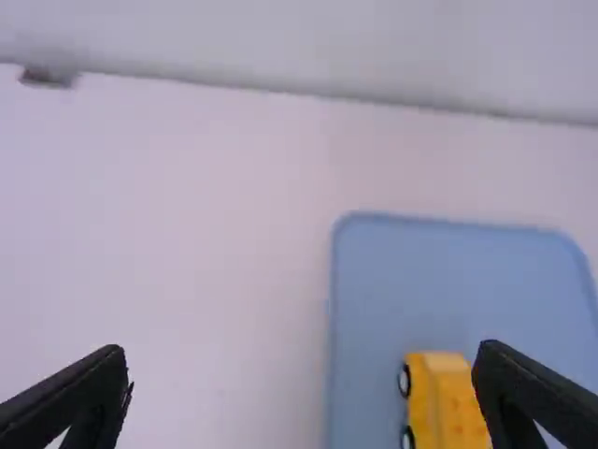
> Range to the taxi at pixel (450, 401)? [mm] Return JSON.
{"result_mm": 268}
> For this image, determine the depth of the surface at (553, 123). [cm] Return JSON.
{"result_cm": 47.2}
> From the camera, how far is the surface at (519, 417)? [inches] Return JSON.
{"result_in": 3.2}
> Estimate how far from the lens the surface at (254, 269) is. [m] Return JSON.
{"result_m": 0.361}
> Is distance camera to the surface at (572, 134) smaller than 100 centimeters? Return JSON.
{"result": true}
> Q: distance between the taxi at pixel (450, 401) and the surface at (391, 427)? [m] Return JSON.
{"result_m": 0.067}
